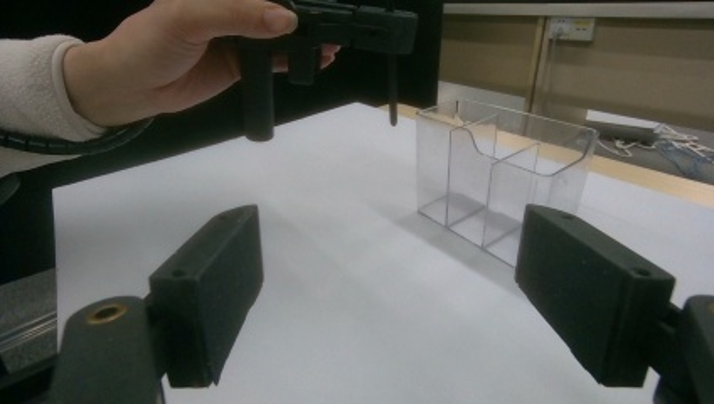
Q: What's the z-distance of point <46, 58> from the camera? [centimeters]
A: The camera is 24.6 cm from point <46, 58>.
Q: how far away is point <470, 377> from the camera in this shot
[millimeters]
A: Its depth is about 216 mm.
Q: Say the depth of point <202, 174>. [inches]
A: Close to 18.6 in.
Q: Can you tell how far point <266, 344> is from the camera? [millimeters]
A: Close to 246 mm.
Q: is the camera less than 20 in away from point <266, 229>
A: yes
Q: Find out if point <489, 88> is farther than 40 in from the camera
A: yes
